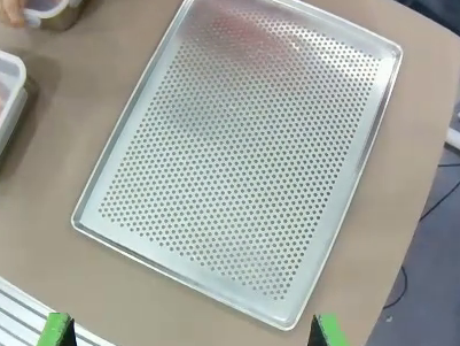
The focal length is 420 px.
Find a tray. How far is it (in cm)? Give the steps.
Location: (223, 182)
Opposite edges: (134, 90), (352, 193)
Apparent size = √((352 - 134)² + (193 - 90)²) = 241 px
Real size ≈ 30.9 cm
Distance from the camera = focal length · real size / apparent size = 420 · 30.9 / 241 = 53.9 cm
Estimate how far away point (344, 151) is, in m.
0.50
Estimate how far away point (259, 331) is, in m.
0.48
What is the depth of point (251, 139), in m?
0.51
